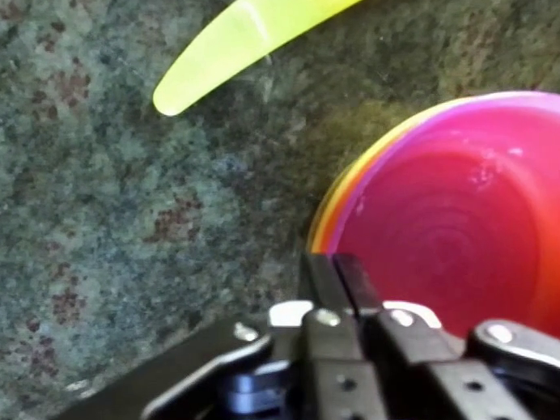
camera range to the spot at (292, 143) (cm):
23.0
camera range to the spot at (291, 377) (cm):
12.2
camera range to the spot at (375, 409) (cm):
9.2
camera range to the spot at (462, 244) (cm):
22.0
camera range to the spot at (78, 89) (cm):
21.0
